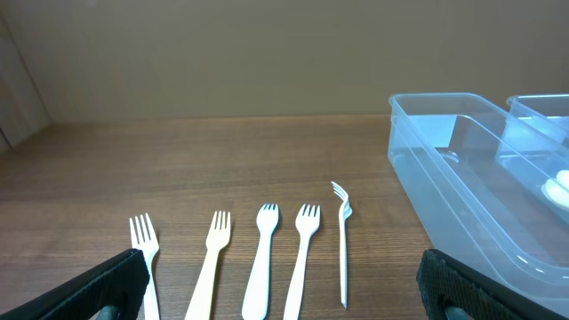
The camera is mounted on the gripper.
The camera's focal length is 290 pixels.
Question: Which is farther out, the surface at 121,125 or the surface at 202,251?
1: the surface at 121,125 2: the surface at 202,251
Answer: 1

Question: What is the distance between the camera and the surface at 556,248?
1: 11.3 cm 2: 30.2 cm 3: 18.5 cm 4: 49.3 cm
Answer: 2

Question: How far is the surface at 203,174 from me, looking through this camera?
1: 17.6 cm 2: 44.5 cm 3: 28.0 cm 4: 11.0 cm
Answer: 2

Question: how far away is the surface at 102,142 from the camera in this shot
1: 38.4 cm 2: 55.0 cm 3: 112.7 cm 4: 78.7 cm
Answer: 2

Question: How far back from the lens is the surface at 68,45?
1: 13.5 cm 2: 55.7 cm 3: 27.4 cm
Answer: 2

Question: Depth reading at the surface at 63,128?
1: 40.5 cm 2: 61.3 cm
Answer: 2

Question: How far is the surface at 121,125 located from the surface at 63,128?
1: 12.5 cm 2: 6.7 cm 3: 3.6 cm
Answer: 1

